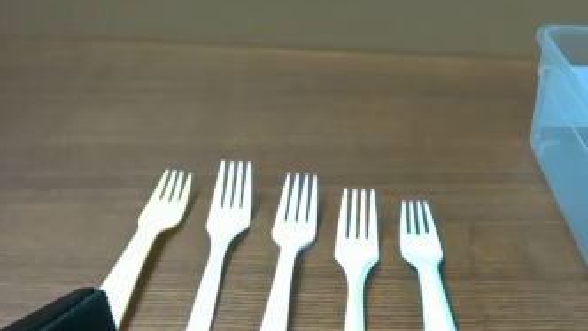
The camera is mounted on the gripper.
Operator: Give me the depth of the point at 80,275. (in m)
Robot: approx. 0.358 metres
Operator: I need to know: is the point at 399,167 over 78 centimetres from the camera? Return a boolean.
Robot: false
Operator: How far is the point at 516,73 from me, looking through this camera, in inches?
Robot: approx. 22.6 inches
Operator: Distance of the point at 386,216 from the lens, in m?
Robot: approx. 0.390 metres
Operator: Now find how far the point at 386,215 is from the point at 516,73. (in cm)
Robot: approx. 28.1 centimetres
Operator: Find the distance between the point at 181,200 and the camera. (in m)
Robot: approx. 0.407 metres
